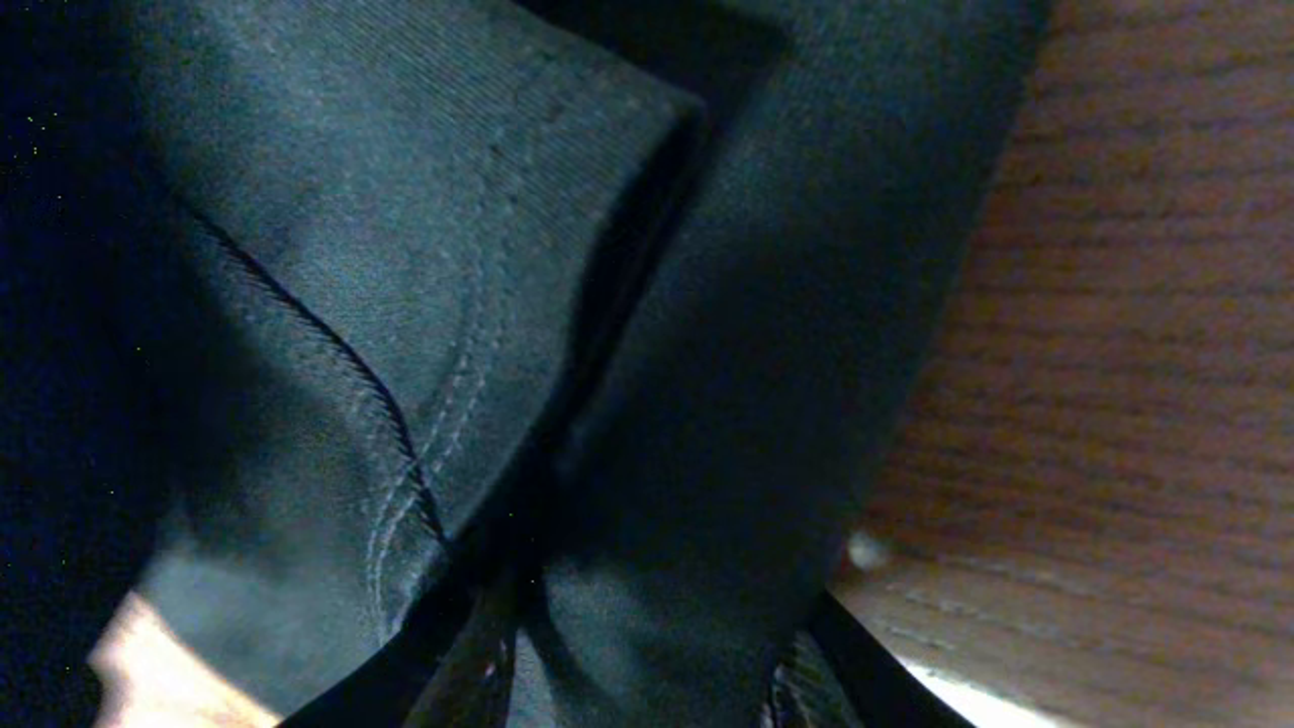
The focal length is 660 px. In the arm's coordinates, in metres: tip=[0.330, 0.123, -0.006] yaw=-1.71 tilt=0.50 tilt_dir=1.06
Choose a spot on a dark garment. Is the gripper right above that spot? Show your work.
Dark garment: pixel (522, 253)
Spot straight below the gripper: (639, 602)
Error right in the image ≈ -0.016 m
Error up in the image ≈ 0.049 m
Image right, in the arm's axes = (cos(yaw), sin(yaw)) = (cos(-1.71), sin(-1.71)) = (-0.139, -0.990)
Image up, in the arm's axes = (-sin(yaw), cos(yaw)) = (0.990, -0.139)
Move = error right × image right + error up × image up = -0.016 × (-0.139, -0.990) + 0.049 × (0.990, -0.139) = (0.051, 0.009) m
New position = tip + move = (0.330, 0.123) + (0.051, 0.009) = (0.381, 0.132) m
Distance to move = √(0.051² + 0.009²) = 0.052 m
Lined up (within 0.02 m)? 0.052 ≥ 0.02, so no
